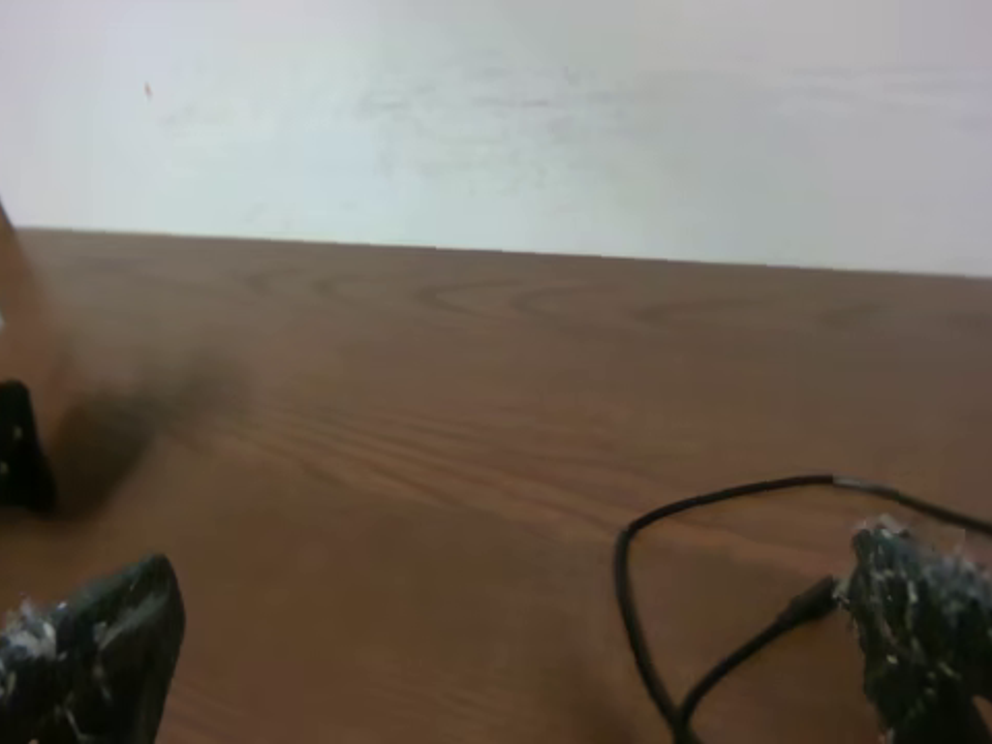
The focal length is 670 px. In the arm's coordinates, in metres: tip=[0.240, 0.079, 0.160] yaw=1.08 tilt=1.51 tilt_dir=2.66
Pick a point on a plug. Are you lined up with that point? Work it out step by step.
Plug: pixel (811, 606)
Going straight down, the gripper lands: below the image
Offset right in the image: about 0.116 m
Offset up in the image: about 0.137 m
Image right, in the arm's axes = (cos(yaw), sin(yaw)) = (cos(1.08), sin(1.08)) = (0.471, 0.882)
Image up, in the arm's axes = (-sin(yaw), cos(yaw)) = (-0.882, 0.471)
Move = offset right * image right + offset up * image up = 0.116 * (0.471, 0.882) + 0.137 * (-0.882, 0.471) = (-0.066, 0.167) m
New position = tip + move = (0.240, 0.079) + (-0.066, 0.167) = (0.174, 0.246) m
Length of the move = sqrt((-0.066)^2 + 0.167^2) = 0.180 m
Lined up (within 0.02 m)? 0.180 >= 0.02, so no
